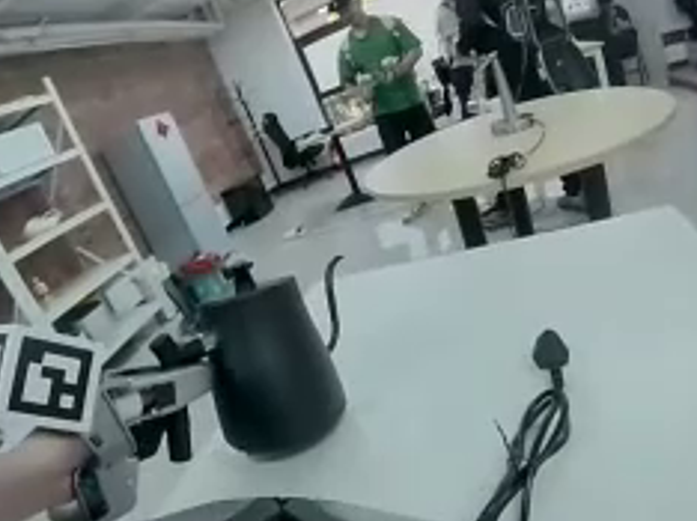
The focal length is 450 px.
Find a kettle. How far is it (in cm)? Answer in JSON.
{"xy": [275, 361], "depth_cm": 41.2}
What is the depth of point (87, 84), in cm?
398.8
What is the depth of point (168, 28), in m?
4.574
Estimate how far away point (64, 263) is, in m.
3.384
